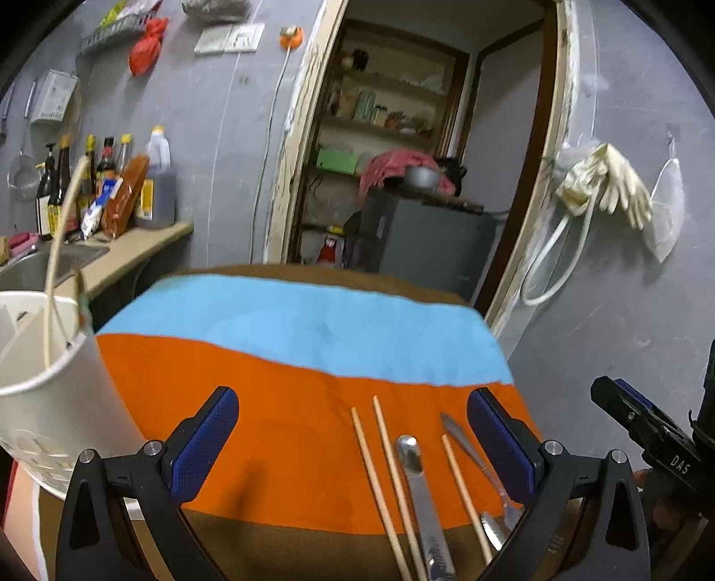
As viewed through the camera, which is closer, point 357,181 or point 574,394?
point 574,394

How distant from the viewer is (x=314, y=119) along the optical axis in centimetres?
57.3

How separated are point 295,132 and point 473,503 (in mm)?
712

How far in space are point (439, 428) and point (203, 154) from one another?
0.71 metres

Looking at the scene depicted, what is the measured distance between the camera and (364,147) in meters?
1.68

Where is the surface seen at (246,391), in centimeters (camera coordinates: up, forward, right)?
(-6.7, 21.3, -8.9)

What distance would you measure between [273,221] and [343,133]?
1.41m

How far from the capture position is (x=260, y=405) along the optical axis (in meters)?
0.21

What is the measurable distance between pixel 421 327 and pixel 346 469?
22.1 centimetres

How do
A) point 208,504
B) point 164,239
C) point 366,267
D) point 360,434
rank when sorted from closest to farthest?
point 208,504
point 360,434
point 164,239
point 366,267

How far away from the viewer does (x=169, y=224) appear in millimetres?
530

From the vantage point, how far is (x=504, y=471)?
0.235 feet

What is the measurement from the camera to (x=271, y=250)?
2.202 feet

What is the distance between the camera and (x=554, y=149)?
0.54 metres

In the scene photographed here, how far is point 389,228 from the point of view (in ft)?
3.35

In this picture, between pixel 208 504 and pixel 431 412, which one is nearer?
pixel 208 504

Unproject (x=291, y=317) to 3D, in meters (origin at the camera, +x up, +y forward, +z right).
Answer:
(-0.007, 0.310, -0.070)

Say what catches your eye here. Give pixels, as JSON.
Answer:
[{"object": "brown bench", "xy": [286, 545]}]
